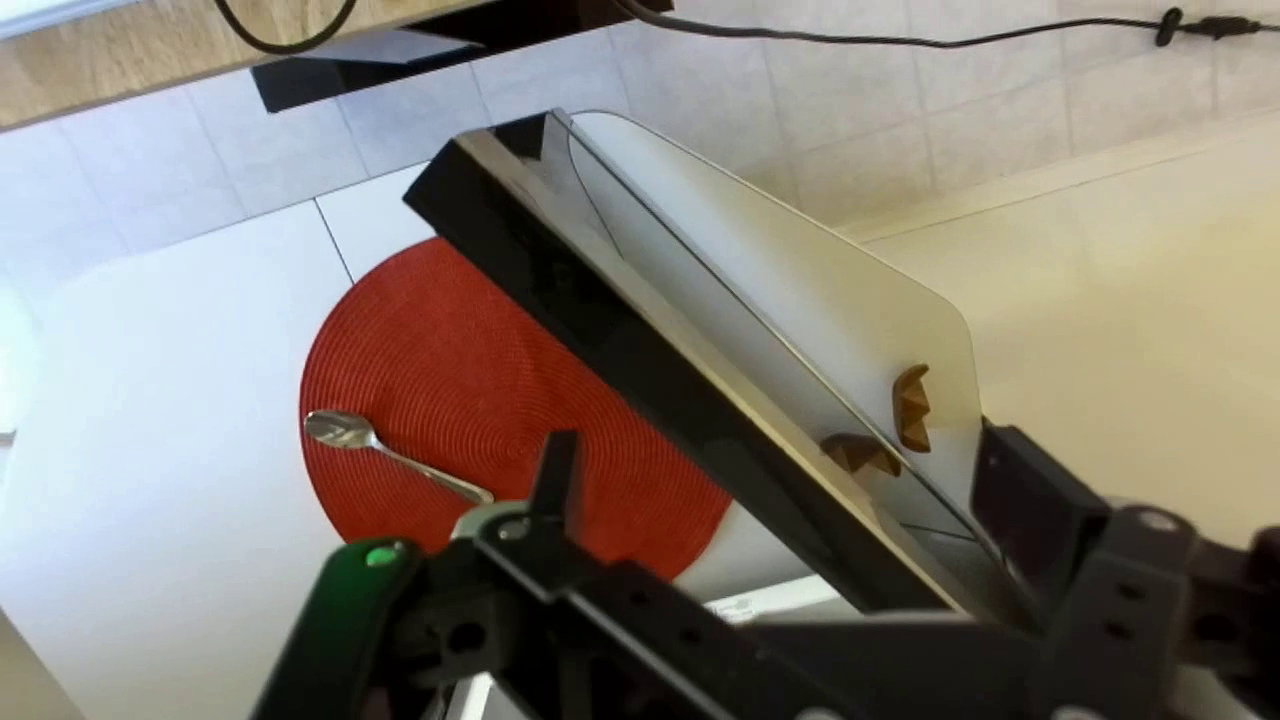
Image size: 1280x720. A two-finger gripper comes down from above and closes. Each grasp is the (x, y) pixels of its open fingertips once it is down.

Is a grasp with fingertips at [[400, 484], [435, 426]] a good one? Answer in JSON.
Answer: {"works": false, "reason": "misses"}

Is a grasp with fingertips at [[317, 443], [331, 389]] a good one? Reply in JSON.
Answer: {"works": true}

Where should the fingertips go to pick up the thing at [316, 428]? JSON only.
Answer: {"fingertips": [[349, 450], [367, 405]]}

